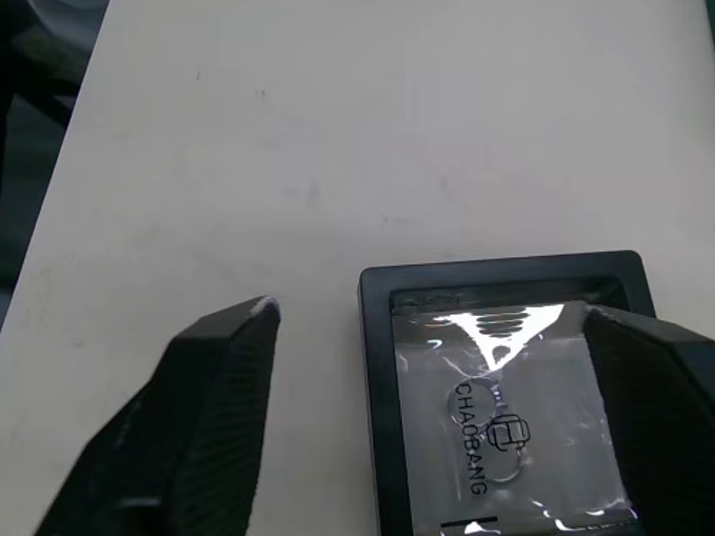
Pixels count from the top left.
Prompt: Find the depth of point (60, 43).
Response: 337 millimetres

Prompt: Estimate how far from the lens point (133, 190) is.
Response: 158 millimetres

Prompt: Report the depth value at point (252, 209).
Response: 156 millimetres

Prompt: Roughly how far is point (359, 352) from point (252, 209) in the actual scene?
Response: 50 millimetres

